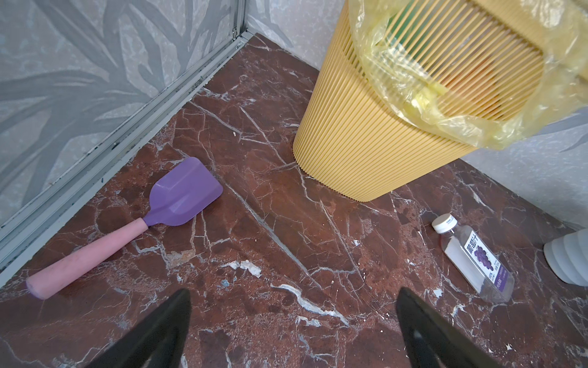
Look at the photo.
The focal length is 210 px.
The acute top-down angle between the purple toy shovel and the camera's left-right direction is 50°.
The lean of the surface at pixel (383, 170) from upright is 7°.
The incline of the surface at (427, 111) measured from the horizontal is 72°.
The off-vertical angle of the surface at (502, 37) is 5°.
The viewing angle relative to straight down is 32°.
